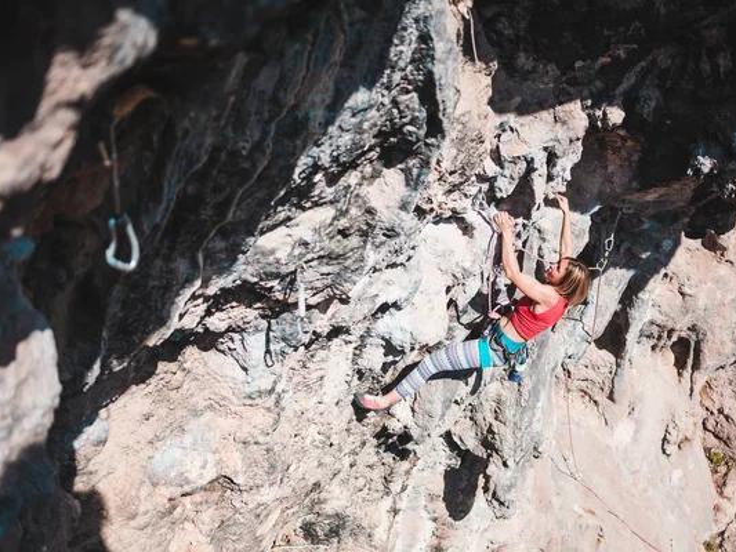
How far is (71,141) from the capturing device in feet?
6.05

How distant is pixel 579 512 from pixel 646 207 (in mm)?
3341

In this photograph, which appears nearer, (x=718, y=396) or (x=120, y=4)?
(x=120, y=4)

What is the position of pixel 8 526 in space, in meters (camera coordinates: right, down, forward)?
(-1.19, 0.83, 2.22)

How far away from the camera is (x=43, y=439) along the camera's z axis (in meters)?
2.26

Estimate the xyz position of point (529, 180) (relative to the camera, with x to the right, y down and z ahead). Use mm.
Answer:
(1016, -604, 4218)

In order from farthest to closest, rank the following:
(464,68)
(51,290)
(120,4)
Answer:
(464,68) > (51,290) > (120,4)

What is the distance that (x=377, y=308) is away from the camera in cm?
398

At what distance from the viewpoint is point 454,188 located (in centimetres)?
386

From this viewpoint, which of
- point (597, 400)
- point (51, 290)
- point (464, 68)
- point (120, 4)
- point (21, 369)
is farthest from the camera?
point (597, 400)

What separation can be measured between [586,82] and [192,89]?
2696 millimetres

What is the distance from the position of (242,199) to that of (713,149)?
3177mm

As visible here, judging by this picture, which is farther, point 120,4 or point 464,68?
point 464,68

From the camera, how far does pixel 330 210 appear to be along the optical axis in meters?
3.31

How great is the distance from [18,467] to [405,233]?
2094 mm

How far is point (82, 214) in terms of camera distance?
7.69 ft

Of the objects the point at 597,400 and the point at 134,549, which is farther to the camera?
the point at 597,400

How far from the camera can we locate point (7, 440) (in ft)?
6.95

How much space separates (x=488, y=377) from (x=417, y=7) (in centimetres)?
314

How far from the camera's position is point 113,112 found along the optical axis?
6.77ft

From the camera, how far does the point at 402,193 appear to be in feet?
11.1

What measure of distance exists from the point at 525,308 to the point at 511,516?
2.82 m

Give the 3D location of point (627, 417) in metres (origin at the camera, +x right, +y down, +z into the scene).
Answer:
(2.85, 1.56, 7.36)
